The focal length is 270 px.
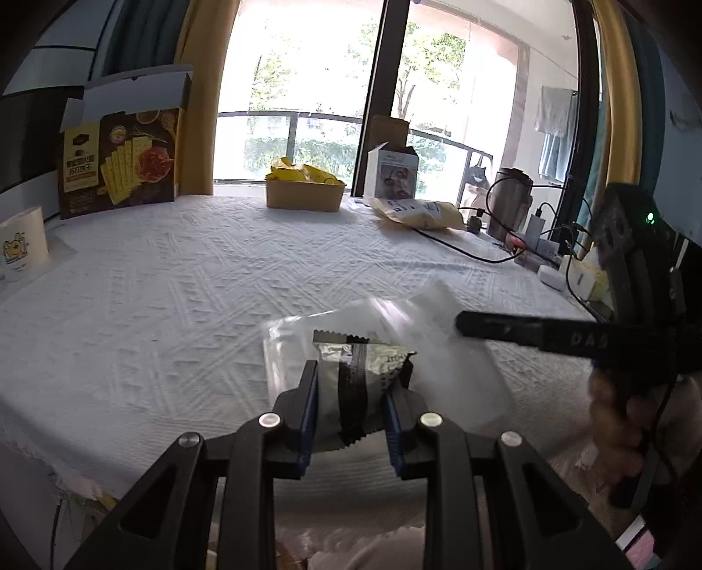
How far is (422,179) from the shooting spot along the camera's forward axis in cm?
220.8

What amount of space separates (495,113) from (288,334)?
9.036 feet

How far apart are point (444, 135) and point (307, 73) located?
1.346 m

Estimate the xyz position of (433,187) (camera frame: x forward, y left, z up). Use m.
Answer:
(2.244, -0.790, 1.020)

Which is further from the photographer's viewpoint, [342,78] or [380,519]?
[342,78]

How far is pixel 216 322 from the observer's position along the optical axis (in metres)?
0.184

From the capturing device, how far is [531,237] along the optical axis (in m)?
0.471

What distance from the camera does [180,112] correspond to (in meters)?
0.389

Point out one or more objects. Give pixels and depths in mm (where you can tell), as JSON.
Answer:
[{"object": "bag", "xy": [439, 342], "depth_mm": 179}, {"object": "cracker box", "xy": [123, 162]}]

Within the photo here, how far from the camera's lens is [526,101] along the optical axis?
143.7cm

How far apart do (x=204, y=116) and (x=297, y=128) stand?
171.6 cm

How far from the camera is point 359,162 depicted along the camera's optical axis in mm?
719

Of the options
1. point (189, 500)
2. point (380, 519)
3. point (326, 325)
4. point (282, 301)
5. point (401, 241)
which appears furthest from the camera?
point (401, 241)

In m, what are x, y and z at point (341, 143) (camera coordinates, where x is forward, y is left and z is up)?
(1.993, 0.050, 1.304)

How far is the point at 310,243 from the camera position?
0.346 metres

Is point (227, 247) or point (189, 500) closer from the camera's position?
point (189, 500)

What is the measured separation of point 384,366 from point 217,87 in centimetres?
70.2

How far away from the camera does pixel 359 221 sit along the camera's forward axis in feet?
1.555
